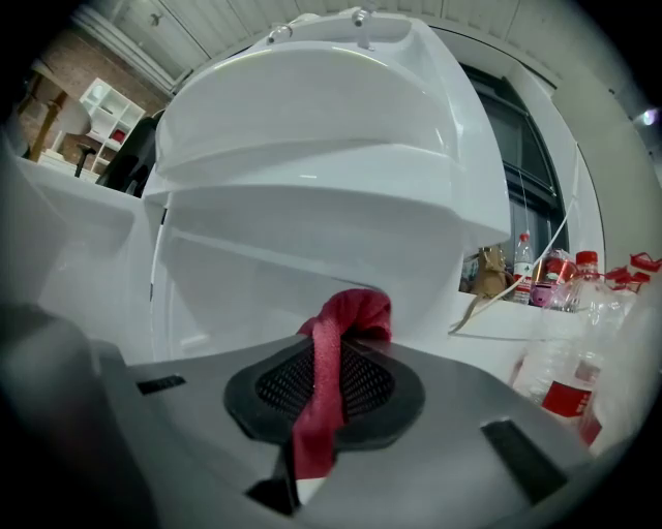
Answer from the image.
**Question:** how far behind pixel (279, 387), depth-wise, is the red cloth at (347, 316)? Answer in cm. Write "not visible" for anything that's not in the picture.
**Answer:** 3.6 cm

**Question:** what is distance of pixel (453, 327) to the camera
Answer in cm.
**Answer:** 28.1 cm

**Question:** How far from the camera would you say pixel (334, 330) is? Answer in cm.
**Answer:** 9.6 cm

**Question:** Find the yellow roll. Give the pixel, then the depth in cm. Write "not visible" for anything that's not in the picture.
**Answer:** not visible

